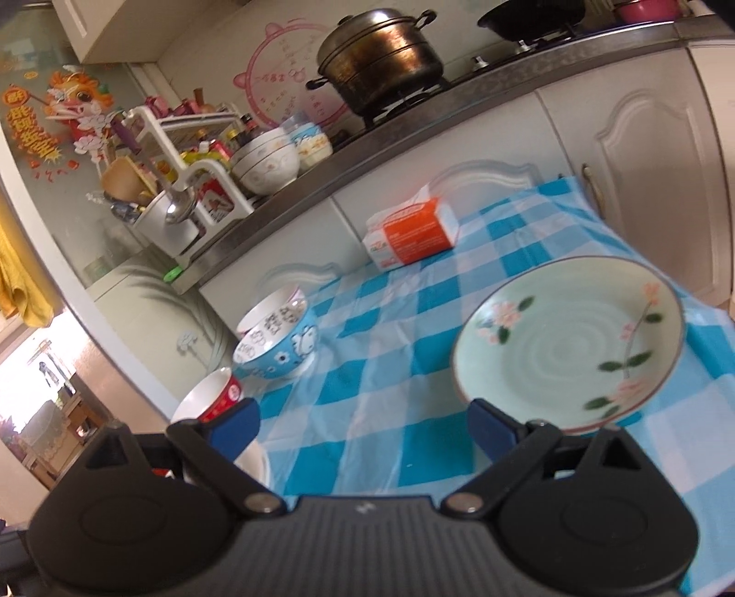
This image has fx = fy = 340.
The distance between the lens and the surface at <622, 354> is 175mm.
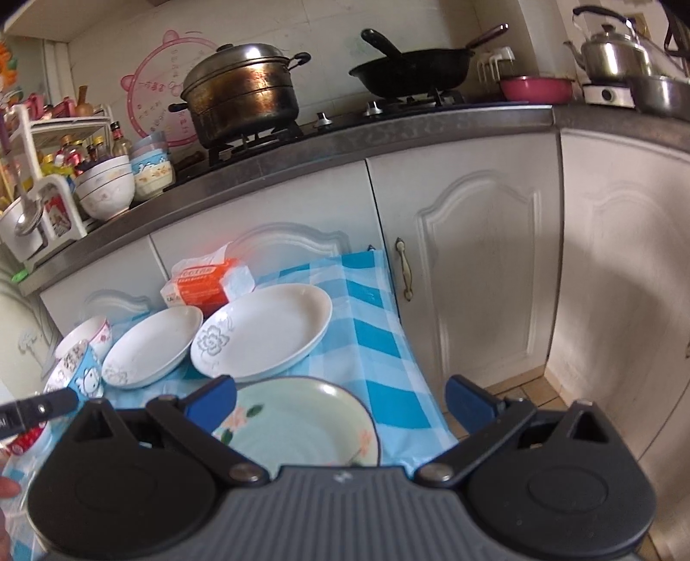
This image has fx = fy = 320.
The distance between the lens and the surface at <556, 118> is 432mm.
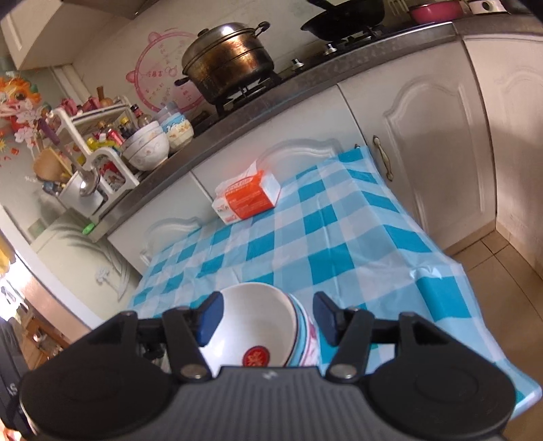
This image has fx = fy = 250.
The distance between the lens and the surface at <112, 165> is 566mm.
